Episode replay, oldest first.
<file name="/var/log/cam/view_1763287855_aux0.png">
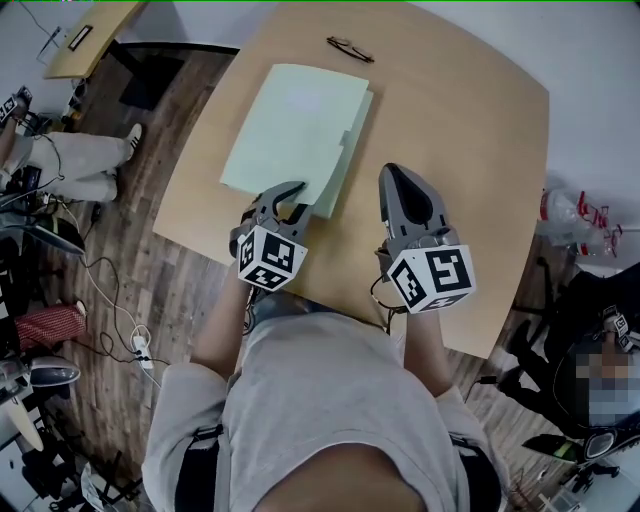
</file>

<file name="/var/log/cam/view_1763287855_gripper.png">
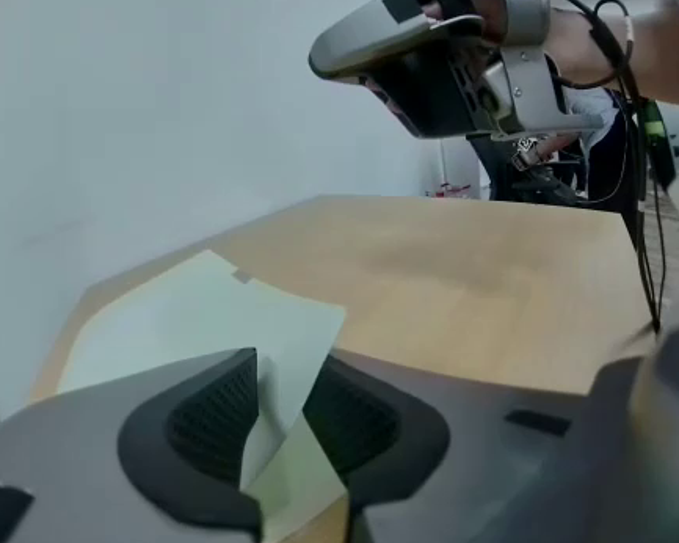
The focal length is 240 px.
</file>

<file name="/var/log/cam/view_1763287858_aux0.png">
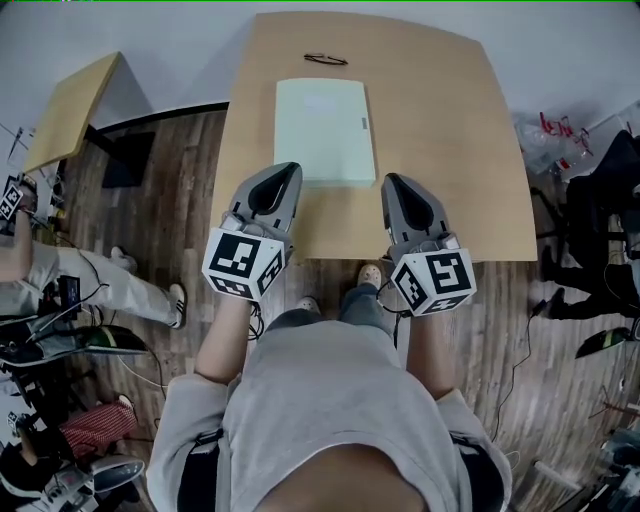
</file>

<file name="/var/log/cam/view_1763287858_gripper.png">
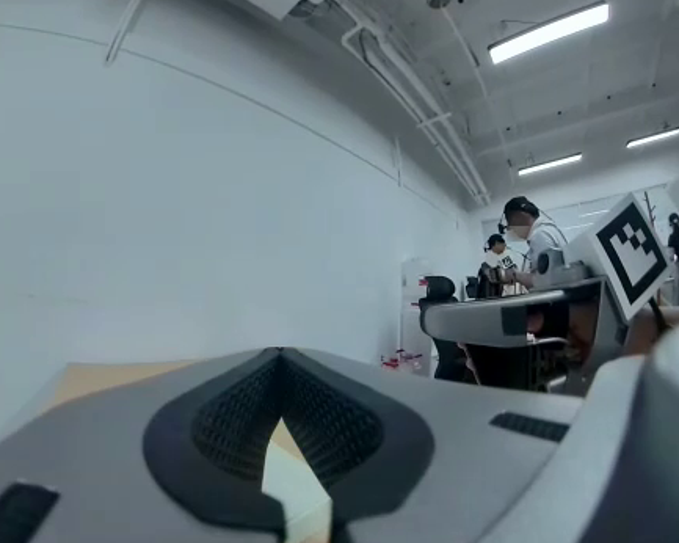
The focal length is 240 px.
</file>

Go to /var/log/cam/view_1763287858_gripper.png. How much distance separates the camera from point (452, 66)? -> About 2591 millimeters
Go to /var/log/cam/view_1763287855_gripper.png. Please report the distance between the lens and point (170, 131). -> About 580 millimeters
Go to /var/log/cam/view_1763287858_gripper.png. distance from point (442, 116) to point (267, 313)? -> About 2673 millimeters
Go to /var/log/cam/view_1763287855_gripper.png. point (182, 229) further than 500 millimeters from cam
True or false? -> True
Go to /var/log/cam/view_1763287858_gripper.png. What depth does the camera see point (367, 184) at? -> About 2044 millimeters
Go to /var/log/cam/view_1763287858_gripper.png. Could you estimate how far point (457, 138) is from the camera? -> About 2747 millimeters
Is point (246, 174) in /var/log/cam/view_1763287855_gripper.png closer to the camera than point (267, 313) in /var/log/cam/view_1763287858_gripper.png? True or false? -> True
